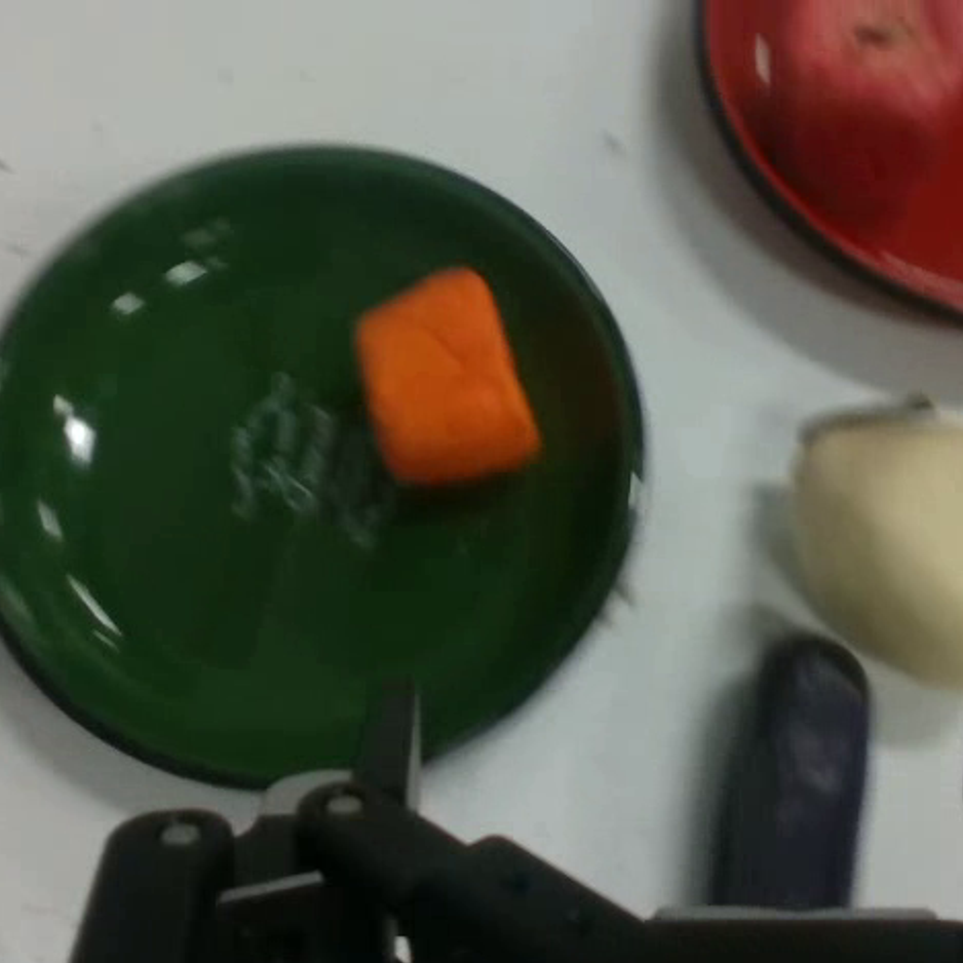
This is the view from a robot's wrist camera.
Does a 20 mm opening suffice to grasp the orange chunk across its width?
Nope.

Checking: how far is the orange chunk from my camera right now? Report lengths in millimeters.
Roughly 382 mm.

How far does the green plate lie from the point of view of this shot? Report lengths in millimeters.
Roughly 419 mm.

